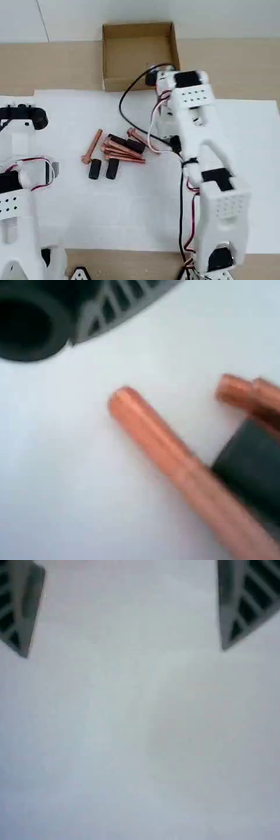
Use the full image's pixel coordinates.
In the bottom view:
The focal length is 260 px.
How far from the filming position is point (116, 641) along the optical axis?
0.175 metres

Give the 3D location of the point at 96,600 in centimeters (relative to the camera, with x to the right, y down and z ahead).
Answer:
(-2.8, -6.5, 17.1)

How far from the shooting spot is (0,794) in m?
0.187

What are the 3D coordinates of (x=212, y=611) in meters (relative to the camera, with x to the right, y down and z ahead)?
(0.046, -0.057, 0.174)

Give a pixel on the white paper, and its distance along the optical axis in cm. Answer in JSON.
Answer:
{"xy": [129, 752], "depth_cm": 18.5}

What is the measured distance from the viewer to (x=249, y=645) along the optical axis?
0.178 m

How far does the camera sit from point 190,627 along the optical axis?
17.5cm

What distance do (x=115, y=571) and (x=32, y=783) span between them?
0.510 feet

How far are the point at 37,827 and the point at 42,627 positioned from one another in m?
0.142

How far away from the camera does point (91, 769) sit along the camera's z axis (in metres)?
0.186

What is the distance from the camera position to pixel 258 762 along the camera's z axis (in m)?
0.188

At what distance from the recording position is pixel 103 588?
0.170 metres

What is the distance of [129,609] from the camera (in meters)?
0.173

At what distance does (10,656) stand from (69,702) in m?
0.050

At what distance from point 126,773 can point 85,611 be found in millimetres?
113
